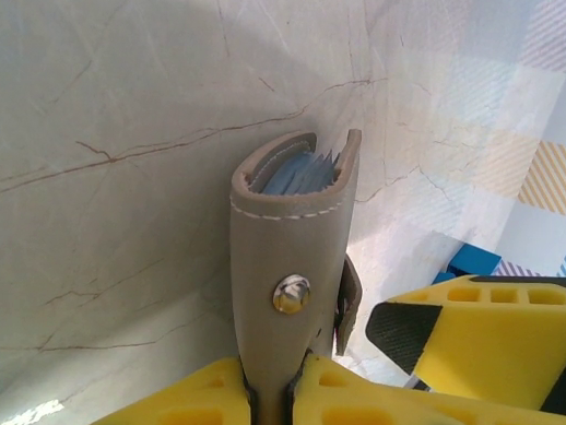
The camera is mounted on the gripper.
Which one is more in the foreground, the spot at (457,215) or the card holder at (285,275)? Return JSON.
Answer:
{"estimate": "card holder at (285,275)"}
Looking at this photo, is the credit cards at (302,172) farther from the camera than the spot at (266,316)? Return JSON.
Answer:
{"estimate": true}
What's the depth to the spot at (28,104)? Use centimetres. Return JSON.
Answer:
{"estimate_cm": 6.5}
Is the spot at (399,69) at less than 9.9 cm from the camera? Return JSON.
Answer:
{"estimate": false}
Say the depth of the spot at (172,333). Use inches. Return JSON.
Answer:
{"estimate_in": 4.4}
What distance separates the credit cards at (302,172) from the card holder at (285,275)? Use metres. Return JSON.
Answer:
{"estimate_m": 0.042}
